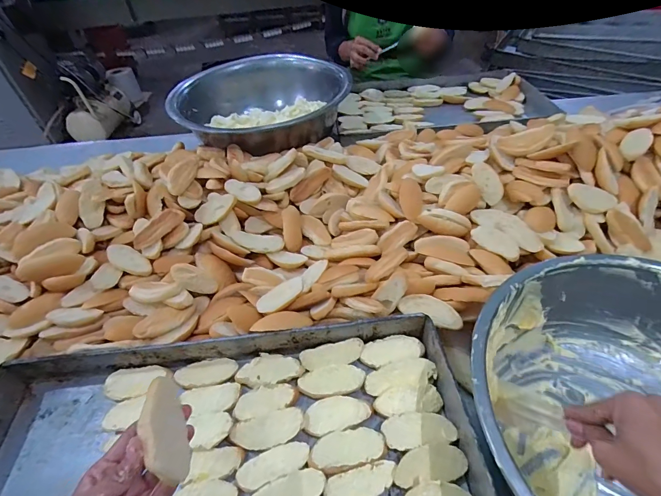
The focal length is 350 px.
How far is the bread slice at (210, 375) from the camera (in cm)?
51.9
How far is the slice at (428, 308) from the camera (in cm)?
54.0
